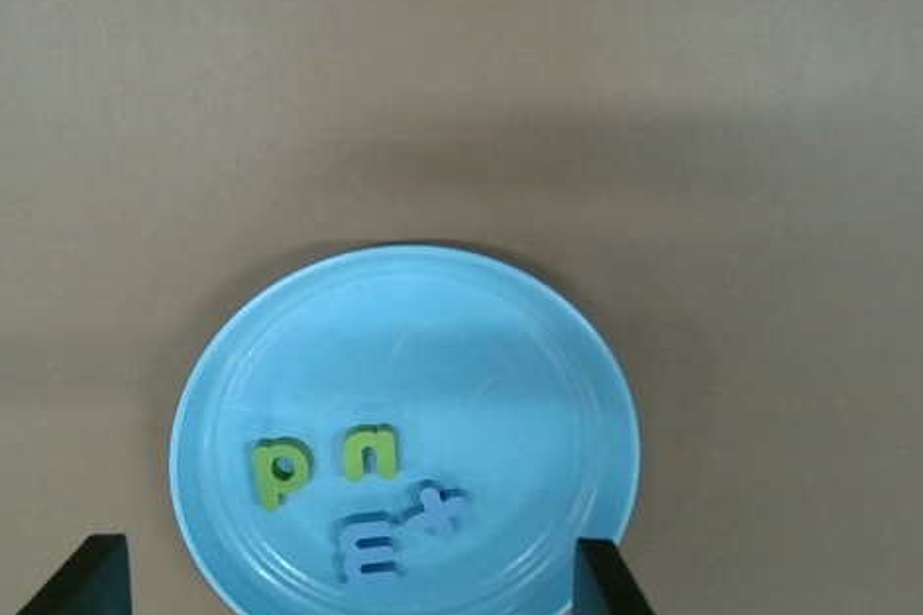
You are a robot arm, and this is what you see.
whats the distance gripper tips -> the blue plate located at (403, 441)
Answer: approx. 0.181 meters
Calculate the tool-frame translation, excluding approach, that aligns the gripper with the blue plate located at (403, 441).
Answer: 0.012 meters right, 0.020 meters down
